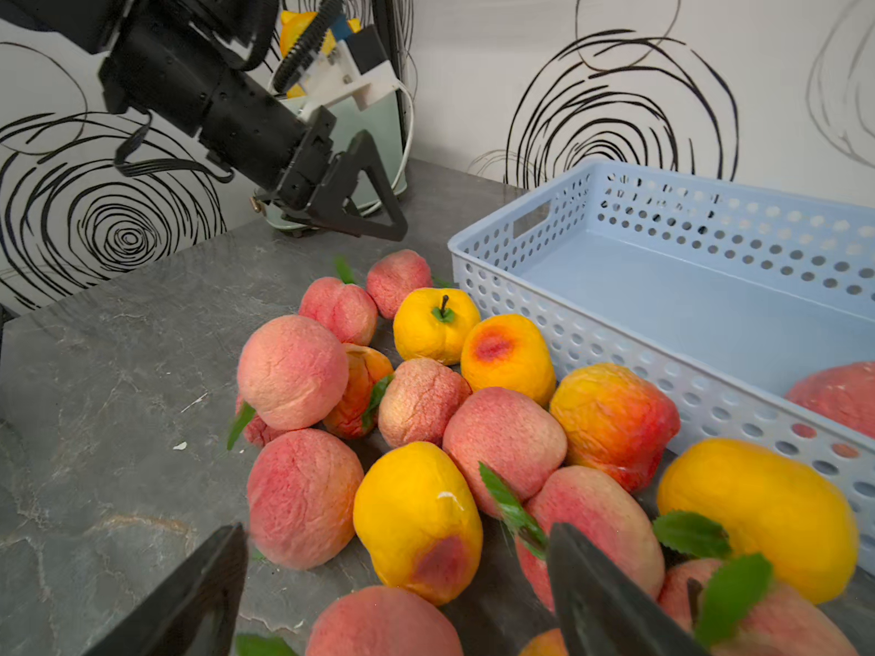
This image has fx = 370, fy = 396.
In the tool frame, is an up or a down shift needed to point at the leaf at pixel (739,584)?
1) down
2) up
1)
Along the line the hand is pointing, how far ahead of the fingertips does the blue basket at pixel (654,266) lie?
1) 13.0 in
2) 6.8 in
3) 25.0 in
1)
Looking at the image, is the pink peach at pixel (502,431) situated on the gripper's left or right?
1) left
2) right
2)
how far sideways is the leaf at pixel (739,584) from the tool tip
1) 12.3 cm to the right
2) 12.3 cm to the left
1)
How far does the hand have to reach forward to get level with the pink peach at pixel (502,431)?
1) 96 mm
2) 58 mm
1)
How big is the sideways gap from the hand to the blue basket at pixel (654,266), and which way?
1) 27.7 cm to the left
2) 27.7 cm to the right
2)
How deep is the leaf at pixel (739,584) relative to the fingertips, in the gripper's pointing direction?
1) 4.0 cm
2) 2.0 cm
2)
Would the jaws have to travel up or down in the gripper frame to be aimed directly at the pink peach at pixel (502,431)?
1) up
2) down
2)
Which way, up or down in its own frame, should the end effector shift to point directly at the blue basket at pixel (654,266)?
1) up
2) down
2)
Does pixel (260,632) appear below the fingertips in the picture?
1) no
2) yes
2)
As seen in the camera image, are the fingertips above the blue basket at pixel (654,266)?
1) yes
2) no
2)
